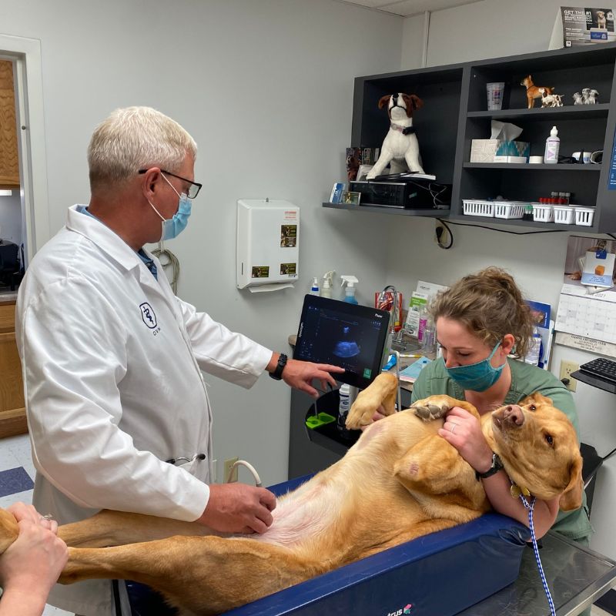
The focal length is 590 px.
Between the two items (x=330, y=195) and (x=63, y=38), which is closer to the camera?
(x=63, y=38)

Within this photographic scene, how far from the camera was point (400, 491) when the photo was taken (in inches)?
47.9

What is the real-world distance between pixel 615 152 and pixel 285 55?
143 cm

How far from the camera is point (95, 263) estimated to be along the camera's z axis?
1.23 m

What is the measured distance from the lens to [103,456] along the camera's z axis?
1.05 m

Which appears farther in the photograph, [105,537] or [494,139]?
[494,139]

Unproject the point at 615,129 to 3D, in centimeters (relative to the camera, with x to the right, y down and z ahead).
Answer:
(101, -59, 195)

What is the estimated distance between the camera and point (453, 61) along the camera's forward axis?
277cm

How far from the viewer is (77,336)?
43.6 inches

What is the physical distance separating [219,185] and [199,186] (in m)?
1.11

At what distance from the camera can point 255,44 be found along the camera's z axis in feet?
8.28

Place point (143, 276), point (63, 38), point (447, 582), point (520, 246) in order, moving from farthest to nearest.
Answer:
point (520, 246), point (63, 38), point (143, 276), point (447, 582)

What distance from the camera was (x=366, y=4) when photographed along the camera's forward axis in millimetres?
2744

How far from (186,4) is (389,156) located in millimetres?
1033

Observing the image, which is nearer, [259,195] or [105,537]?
[105,537]

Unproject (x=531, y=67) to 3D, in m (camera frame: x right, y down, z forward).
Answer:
(0.87, -0.94, 2.30)

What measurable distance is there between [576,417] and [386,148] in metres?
1.65

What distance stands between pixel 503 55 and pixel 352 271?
3.96 feet

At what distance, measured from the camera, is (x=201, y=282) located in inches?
102

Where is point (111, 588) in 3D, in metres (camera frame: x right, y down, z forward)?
(-0.41, 0.59, 1.25)

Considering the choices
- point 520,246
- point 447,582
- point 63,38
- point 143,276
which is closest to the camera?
point 447,582

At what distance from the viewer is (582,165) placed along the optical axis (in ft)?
6.73

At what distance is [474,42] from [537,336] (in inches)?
53.2
